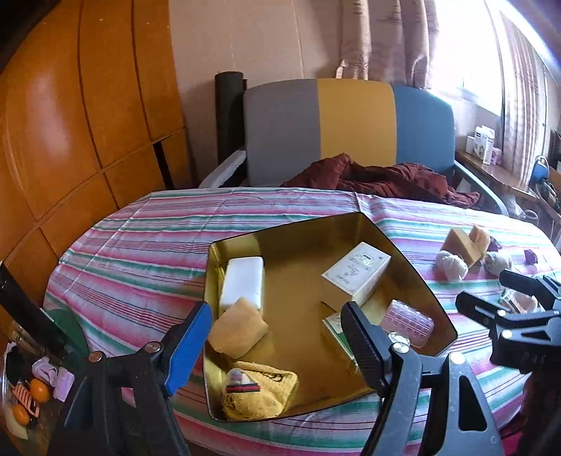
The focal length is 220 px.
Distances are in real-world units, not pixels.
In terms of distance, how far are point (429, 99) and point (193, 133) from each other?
146.5 cm

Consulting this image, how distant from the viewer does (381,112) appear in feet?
2.570

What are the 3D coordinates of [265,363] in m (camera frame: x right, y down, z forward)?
(-0.012, 0.143, 0.234)

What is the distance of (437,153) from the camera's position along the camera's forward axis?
0.790m

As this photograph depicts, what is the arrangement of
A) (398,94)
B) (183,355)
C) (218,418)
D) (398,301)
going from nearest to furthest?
1. (183,355)
2. (218,418)
3. (398,301)
4. (398,94)

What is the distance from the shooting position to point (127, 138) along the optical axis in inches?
29.75

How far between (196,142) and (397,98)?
4.166ft

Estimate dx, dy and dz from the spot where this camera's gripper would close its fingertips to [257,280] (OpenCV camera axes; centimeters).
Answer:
(-2.7, 1.7, 18.6)

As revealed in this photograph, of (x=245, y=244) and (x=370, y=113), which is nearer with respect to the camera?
(x=245, y=244)

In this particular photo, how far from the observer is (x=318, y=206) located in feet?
1.623

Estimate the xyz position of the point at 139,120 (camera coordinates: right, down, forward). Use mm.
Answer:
(-696, -636, 801)

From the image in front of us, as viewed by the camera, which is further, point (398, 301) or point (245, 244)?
point (245, 244)

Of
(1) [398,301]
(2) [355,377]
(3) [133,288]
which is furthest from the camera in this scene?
(3) [133,288]

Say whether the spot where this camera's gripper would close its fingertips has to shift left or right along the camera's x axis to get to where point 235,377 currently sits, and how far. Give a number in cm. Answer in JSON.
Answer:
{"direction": "left", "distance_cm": 3.8}

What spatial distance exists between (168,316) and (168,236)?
0.239 m

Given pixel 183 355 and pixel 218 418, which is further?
pixel 218 418

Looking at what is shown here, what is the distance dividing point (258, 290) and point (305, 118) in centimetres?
90.0

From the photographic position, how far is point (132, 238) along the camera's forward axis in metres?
0.490

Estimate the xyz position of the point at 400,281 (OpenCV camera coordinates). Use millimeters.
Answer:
(187, 54, 280)

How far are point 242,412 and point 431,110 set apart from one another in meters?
1.285

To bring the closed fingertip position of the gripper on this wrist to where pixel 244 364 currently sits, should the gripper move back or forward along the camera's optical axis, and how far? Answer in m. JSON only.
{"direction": "forward", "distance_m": 0.067}

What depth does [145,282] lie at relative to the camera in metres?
0.362

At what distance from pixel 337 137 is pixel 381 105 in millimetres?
290

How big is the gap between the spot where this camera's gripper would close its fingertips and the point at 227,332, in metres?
0.111

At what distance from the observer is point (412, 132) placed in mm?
781

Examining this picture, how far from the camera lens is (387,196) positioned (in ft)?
1.872

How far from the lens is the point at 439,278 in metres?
0.288
